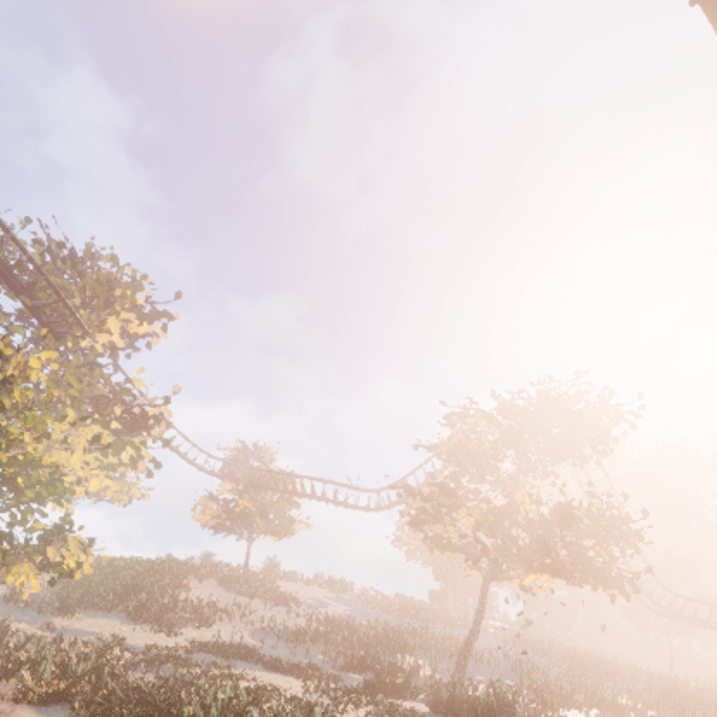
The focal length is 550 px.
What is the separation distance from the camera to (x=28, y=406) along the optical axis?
403 inches

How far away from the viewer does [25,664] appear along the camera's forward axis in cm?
1404

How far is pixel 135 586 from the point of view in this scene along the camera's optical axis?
1415 inches

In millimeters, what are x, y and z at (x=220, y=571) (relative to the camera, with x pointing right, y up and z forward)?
(-12882, -19897, 48418)

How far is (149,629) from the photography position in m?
26.2

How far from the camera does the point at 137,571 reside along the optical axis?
130ft

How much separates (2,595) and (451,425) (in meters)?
26.3

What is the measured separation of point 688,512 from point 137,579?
71.7m

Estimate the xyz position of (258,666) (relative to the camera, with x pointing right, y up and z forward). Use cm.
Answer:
(-458, -1405, 2340)

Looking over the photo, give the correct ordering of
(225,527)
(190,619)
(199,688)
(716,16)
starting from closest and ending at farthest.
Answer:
(716,16), (199,688), (190,619), (225,527)

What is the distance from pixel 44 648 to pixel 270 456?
3206 centimetres

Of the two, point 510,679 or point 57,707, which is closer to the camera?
point 57,707

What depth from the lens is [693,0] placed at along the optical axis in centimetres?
845

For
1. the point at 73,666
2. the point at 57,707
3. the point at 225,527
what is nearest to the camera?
the point at 57,707

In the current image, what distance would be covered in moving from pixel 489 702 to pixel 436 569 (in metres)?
36.2

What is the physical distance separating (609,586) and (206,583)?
31.0 metres

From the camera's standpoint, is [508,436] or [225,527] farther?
[225,527]

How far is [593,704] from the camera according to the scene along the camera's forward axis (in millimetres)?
27249

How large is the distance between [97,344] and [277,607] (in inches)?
839

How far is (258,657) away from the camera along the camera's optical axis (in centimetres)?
2465

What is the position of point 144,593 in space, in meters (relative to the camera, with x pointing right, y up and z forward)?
(-14.55, -16.05, 34.88)

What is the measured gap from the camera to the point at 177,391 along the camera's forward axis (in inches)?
1097
